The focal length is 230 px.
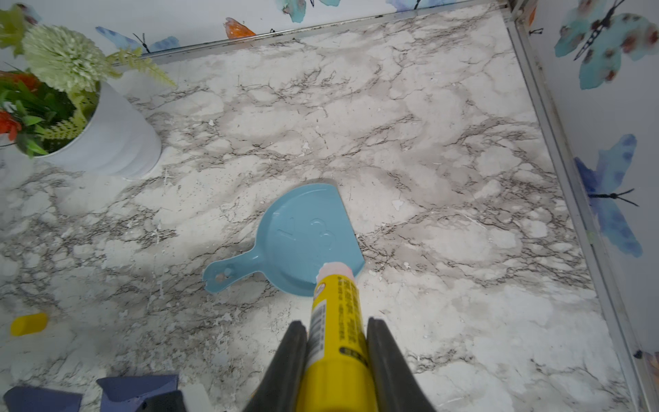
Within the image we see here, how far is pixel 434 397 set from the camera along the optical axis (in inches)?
10.48

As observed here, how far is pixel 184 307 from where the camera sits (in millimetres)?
329

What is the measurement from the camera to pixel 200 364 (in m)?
0.307

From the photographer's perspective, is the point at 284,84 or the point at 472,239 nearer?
the point at 472,239

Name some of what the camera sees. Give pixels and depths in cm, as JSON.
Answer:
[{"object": "blue dustpan", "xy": [306, 239], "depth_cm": 33.1}, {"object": "yellow glue stick", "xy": [337, 314], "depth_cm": 8.4}]

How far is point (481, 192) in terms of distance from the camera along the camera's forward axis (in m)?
0.319

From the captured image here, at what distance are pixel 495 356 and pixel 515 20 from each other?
0.524 meters

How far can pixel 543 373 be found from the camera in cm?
25.9

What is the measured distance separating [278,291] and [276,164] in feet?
0.589

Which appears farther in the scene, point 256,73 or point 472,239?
point 256,73

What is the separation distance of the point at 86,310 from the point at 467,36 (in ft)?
2.392

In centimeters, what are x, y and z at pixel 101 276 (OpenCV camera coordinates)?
(-35.7, 10.5, 35.8)

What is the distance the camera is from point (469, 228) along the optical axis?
309 millimetres

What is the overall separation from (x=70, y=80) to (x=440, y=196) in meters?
0.464

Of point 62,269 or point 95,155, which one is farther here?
point 62,269

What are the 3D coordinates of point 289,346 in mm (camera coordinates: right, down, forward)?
(-12, 40, 70)

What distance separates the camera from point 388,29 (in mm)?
411

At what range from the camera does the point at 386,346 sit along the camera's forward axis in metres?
0.066
